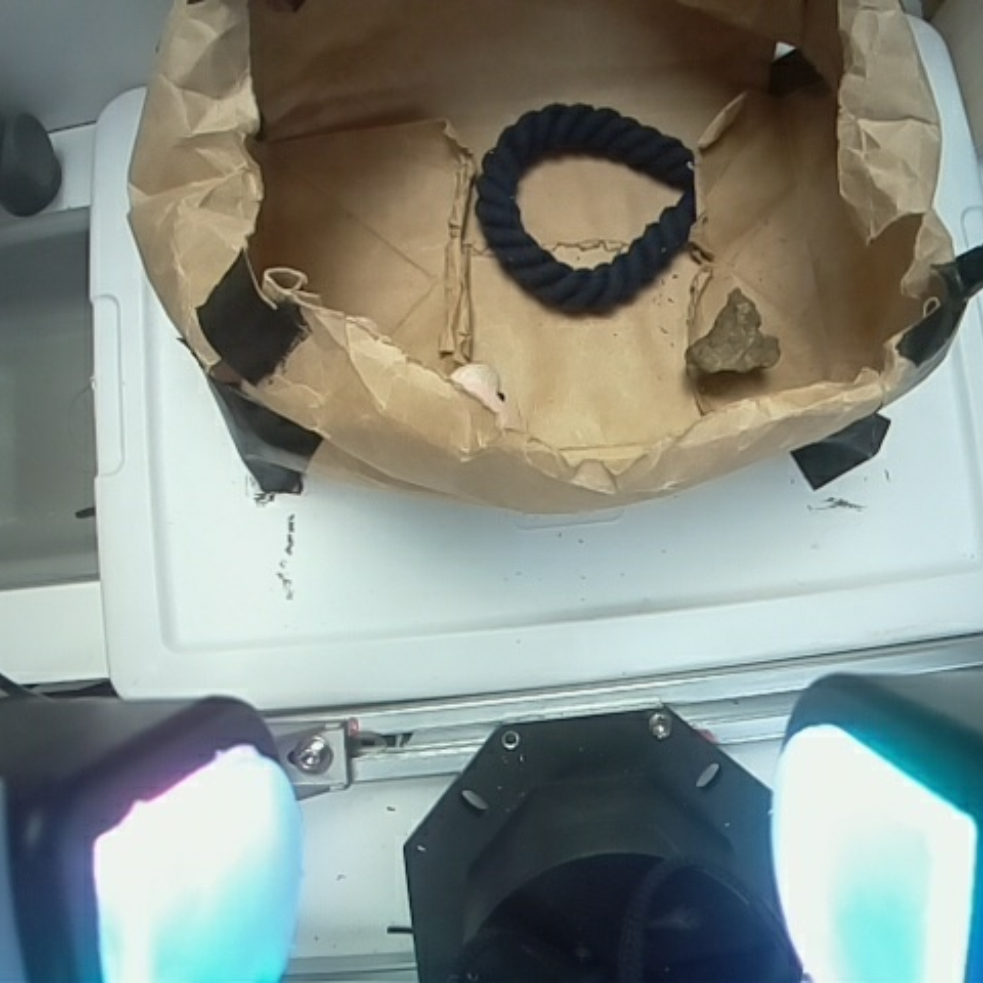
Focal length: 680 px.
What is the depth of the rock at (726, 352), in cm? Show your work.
True size ≈ 3.2 cm
Edge pixels: (702, 377), (760, 319)
Size in the image = √((760 − 702)² + (377 − 319)²) = 82 px
Depth = focal length × true size / size in the image = 680 × 3.2 / 82 = 26.5 cm
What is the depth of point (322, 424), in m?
0.183
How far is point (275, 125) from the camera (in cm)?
28.8
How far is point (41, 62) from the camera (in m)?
0.280
